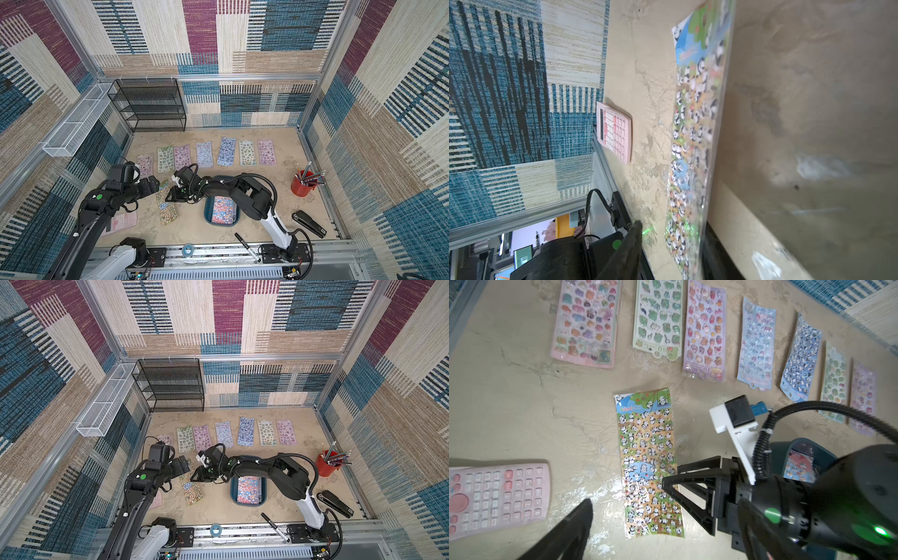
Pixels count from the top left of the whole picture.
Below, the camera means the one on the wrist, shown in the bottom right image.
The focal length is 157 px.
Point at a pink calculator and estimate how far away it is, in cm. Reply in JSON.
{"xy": [497, 498], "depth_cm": 20.6}
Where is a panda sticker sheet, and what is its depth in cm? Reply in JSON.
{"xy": [649, 464], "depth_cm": 27.6}
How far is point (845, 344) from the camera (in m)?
0.468
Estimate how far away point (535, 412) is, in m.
0.238
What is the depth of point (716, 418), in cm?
17.8
